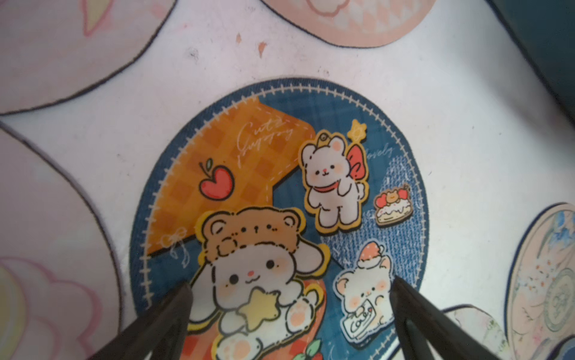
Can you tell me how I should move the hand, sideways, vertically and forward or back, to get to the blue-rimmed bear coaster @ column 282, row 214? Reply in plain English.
The three-part move needed to put the fingertips on the blue-rimmed bear coaster @ column 282, row 214 is 3 millimeters left, 20 millimeters up and 29 millimeters forward.

